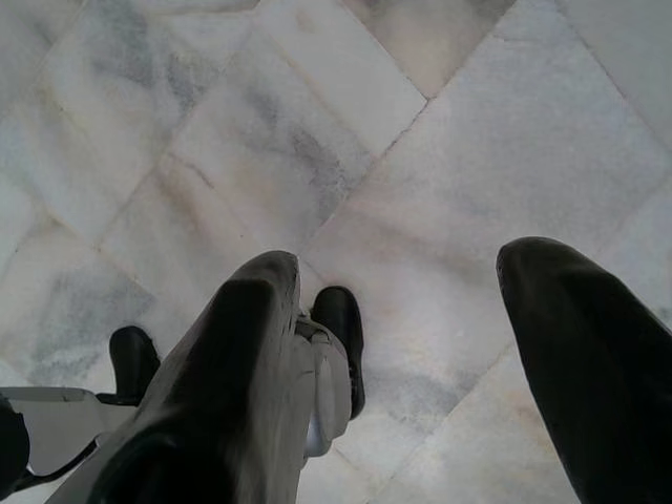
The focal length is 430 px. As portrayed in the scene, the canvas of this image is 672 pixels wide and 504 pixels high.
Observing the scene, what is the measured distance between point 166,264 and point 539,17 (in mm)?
667

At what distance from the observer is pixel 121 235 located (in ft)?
2.228

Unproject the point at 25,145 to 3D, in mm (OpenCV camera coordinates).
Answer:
(-516, -165, 697)

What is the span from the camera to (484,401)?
24.21 inches

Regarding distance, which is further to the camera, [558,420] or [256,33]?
[256,33]

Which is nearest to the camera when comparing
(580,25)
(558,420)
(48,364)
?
(558,420)

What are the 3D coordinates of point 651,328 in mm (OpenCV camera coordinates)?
(46, 12, 62)

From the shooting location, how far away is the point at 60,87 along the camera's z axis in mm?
692

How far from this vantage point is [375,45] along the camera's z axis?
63.4cm

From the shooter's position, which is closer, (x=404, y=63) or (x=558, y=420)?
(x=558, y=420)

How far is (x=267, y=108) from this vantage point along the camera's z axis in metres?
0.654

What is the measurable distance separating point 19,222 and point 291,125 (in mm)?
480

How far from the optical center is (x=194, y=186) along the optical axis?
2.188 feet

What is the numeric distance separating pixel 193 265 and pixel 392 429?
0.394 meters

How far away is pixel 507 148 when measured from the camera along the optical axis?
61.3cm

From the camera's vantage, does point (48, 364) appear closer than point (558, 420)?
No

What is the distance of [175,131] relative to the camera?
2.199 ft

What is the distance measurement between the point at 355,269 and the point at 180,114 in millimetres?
368

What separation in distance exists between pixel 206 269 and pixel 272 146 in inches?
8.54

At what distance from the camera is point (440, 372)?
0.623m

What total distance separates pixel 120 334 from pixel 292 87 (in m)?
0.469

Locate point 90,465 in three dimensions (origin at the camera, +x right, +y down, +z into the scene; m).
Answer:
(-0.038, 0.033, 0.064)

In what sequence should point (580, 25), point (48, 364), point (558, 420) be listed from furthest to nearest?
point (48, 364)
point (580, 25)
point (558, 420)
